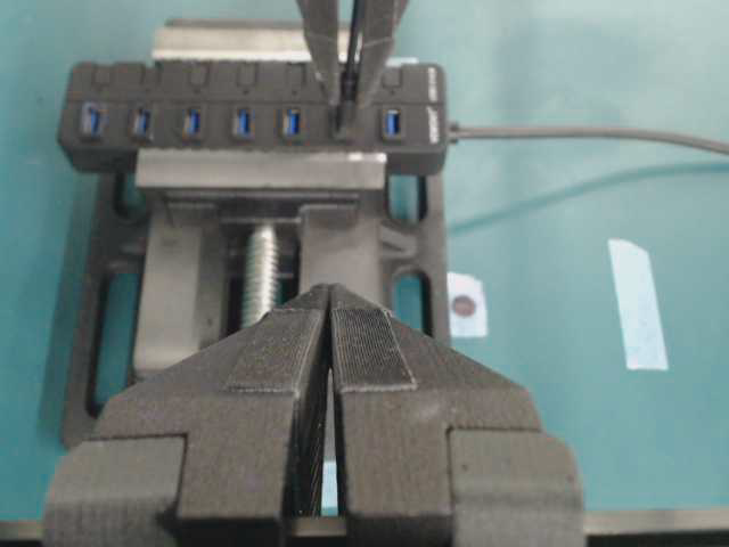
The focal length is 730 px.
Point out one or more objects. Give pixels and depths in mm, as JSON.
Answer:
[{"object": "fixed hub", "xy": [251, 120], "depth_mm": 300}]

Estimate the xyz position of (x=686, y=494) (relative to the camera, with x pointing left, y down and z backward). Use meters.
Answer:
(-0.139, 0.093, -0.299)

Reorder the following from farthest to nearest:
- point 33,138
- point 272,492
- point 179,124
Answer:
point 33,138 > point 179,124 > point 272,492

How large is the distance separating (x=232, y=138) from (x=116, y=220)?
0.07 m

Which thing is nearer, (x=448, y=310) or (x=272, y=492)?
(x=272, y=492)

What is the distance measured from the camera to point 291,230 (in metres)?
0.30

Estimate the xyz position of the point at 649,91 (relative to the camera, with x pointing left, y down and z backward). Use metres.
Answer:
(-0.159, -0.095, -0.385)

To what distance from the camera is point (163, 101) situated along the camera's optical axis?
30.3 centimetres

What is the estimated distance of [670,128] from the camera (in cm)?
37.6

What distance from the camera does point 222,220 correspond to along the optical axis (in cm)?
29.8

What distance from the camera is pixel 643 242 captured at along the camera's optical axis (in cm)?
34.8

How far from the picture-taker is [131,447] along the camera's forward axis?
0.261ft

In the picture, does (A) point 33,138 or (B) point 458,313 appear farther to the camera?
(A) point 33,138

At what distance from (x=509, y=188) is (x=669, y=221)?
0.08 meters

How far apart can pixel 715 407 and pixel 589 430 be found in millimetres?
58

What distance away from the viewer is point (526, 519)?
7.4 centimetres

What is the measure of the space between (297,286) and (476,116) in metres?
0.13

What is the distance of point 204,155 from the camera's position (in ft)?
0.96
